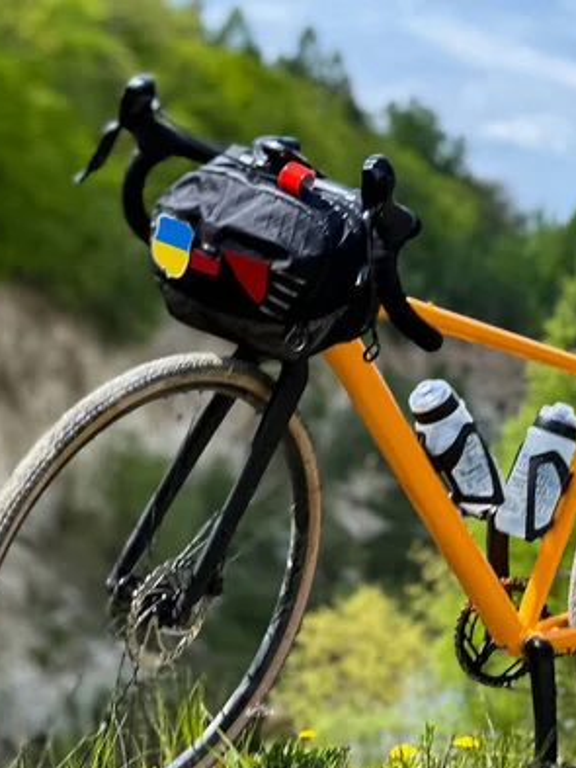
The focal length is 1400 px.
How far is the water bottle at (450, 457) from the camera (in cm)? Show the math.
Endpoints: (422, 381), (490, 515)
Physical size ≈ 26.2 cm
Size in the image = √((490 − 422)² + (515 − 381)²) = 150 px
Depth = focal length × physical size / size in the image = 1400 × 26.2 / 150 = 244.5 cm
